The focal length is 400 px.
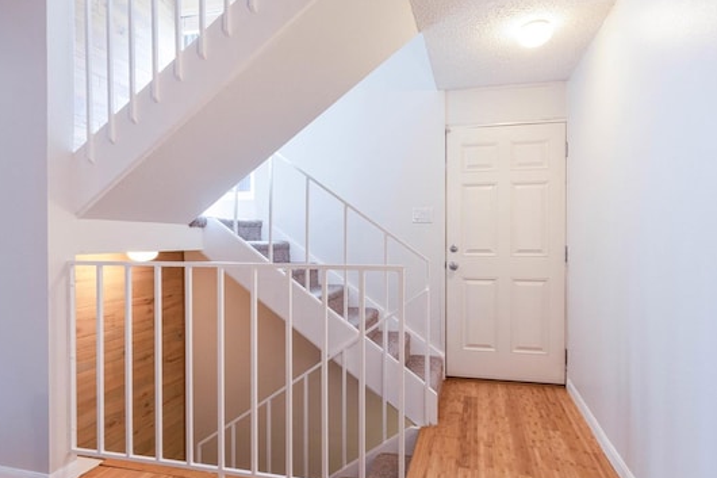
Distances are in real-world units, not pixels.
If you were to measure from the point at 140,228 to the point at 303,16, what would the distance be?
4.75 ft

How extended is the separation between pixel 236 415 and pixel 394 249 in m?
1.85

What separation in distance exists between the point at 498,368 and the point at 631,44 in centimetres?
235

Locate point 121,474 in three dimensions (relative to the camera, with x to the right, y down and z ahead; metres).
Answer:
(-1.13, 1.13, 1.99)

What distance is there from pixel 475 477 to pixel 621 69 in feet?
6.80

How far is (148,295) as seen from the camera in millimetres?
2882

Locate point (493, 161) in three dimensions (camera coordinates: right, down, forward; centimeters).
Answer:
(107, -61, 313)

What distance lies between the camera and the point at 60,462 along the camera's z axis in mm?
1912

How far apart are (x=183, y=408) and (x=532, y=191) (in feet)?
10.7

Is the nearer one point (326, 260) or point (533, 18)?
point (533, 18)

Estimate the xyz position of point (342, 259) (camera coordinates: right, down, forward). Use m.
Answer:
(-0.12, 0.17, 3.32)

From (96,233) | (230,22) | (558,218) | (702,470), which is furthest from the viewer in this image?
(558,218)

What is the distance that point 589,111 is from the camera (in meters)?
2.41

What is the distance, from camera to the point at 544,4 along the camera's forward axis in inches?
78.4

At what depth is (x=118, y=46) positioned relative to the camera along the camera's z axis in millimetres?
2588

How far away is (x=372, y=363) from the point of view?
258cm

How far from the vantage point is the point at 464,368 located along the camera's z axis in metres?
3.18

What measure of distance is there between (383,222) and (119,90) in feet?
6.59

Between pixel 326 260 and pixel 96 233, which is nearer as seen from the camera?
pixel 96 233

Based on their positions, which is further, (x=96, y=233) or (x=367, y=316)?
(x=367, y=316)

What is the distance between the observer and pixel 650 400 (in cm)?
154

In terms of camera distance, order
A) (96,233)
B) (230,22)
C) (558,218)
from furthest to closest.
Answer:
1. (558,218)
2. (96,233)
3. (230,22)

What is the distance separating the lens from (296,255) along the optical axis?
3.50 m
